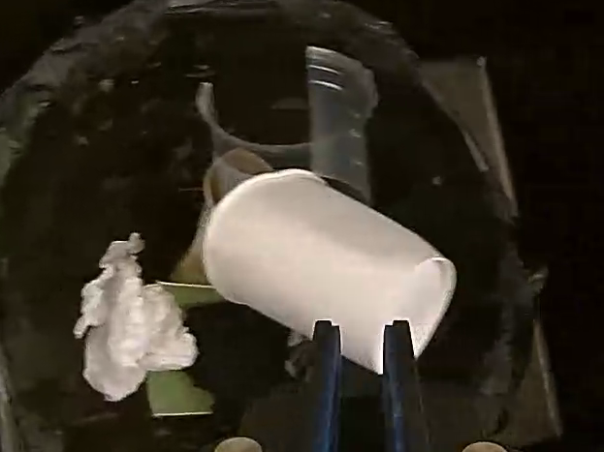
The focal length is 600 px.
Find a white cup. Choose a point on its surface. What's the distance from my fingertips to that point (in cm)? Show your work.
Where the fingertips would meet: pixel (364, 348), depth ≈ 13.1 cm
White cup: pixel (290, 246), depth ≈ 24.5 cm
Forward = object depth − fingertip depth = 24.5 − 13.1 = 11.4 cm
Right of the fingertips ≈ -3.1 cm
Down from the fingertips ≈ -1.3 cm
Straight-line distance = √(forward² + right² + down²) = √(11.4² + (-3.1)² + (-1.3)²) = 11.9 cm
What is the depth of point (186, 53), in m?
0.269
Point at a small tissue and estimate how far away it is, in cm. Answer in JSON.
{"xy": [128, 329], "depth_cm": 26.7}
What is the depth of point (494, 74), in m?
0.410
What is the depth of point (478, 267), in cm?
25.8
